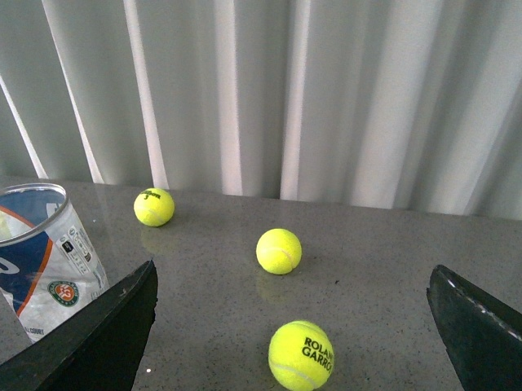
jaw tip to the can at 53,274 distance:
25.4 cm.
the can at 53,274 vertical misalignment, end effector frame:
Down 12.2 cm.
